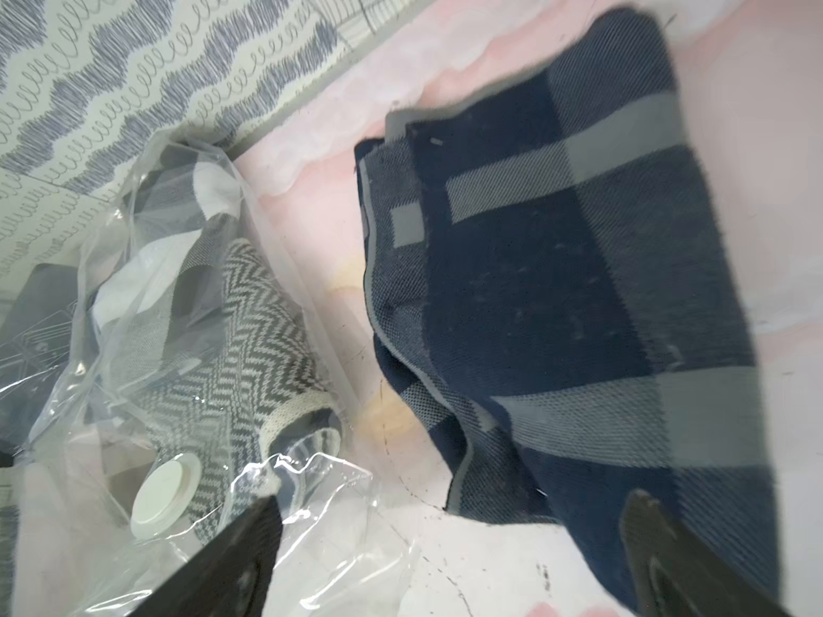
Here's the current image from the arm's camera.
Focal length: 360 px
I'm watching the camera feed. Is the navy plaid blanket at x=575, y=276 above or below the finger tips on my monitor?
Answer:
The navy plaid blanket at x=575, y=276 appears above the finger tips in the picture.
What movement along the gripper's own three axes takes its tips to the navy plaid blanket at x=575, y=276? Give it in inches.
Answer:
Travel 2.7 in to the right, 0.7 in up and 4.6 in forward.
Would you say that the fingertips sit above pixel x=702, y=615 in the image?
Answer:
Yes.
